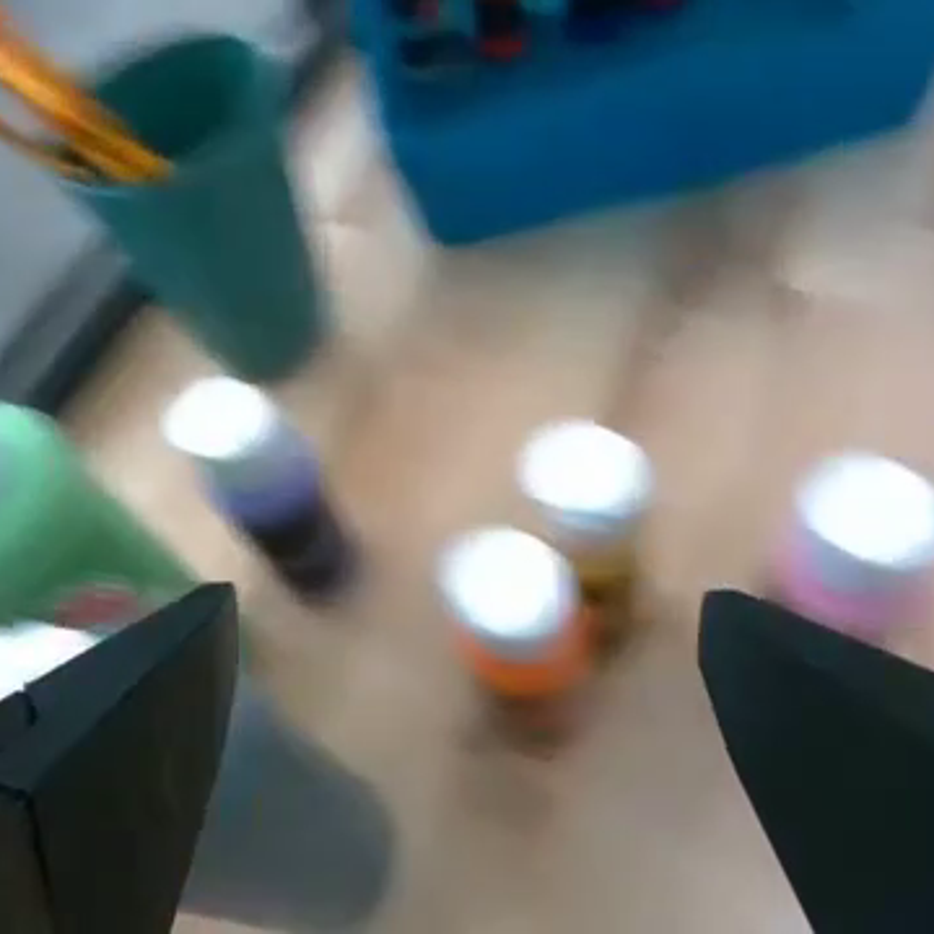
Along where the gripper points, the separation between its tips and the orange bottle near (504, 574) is 8 centimetres.
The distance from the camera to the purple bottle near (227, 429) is 24 centimetres.
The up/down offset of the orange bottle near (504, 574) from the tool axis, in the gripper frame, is 3 centimetres down.
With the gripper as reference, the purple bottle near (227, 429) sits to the left.
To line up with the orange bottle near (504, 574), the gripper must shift right.
